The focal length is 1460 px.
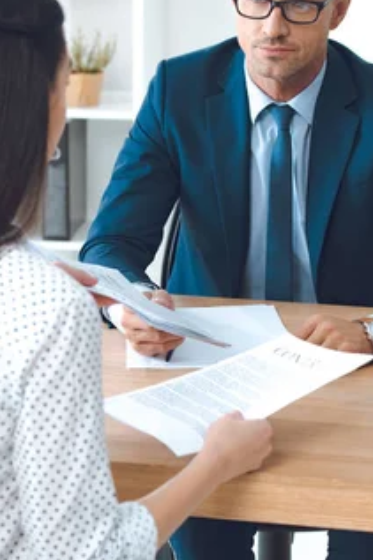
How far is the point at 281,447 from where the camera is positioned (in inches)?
63.9

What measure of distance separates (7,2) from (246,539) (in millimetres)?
1007

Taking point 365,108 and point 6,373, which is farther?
point 365,108

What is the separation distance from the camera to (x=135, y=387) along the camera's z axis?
1813 mm

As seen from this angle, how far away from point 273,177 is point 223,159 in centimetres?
9

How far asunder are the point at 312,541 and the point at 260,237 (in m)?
1.11

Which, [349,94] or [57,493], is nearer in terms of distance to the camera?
[57,493]

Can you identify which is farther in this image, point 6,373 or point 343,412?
point 343,412

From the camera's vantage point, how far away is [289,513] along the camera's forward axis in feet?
5.02

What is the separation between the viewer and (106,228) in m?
2.39

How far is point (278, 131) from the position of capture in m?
2.39

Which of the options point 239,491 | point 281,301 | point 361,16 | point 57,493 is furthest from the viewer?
point 361,16

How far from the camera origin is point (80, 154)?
4089mm

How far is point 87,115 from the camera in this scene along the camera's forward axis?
384cm

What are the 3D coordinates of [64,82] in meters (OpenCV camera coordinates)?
(-0.12, -0.19, 1.42)

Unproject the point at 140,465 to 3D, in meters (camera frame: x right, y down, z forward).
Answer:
(-0.05, 0.20, 1.57)

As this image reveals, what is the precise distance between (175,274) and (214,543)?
60 cm

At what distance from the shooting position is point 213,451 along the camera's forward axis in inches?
59.3

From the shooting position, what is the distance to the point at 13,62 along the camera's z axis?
134 centimetres

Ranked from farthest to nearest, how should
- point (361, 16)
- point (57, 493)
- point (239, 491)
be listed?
point (361, 16), point (239, 491), point (57, 493)

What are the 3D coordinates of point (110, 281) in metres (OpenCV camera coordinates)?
(-0.10, 0.00, 1.90)

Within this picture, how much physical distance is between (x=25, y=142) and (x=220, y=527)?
34.8 inches

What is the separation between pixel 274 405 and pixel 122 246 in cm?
72
